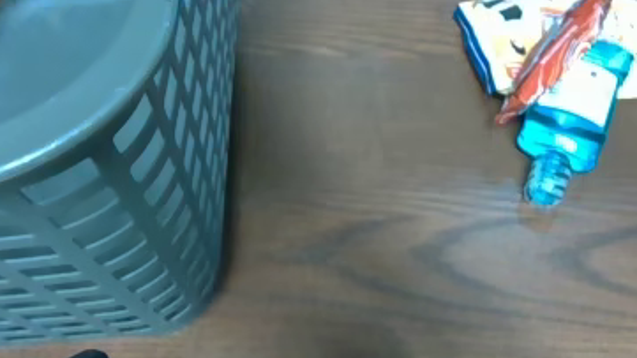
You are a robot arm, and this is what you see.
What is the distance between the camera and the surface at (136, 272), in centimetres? 30.7 cm
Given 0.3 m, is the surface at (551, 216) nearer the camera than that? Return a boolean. false
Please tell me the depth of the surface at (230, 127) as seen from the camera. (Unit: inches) 20.7 in
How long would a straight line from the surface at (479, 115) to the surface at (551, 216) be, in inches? 4.6 in
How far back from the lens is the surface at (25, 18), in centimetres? 61.2 cm
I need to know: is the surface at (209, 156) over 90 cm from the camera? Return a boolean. false
